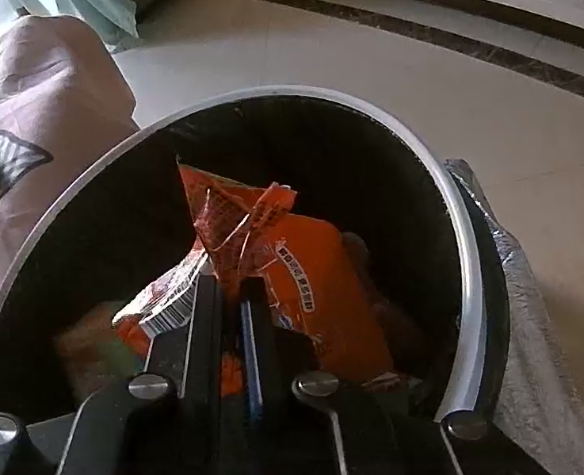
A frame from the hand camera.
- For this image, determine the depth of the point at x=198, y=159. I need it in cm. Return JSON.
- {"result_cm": 22.4}
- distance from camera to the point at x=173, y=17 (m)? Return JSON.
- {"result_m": 1.452}
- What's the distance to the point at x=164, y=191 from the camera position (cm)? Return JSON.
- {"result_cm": 23.0}
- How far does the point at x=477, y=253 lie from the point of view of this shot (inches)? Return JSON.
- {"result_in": 4.8}
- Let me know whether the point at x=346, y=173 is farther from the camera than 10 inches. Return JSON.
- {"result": false}
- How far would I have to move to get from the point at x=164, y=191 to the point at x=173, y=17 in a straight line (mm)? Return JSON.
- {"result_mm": 1443}
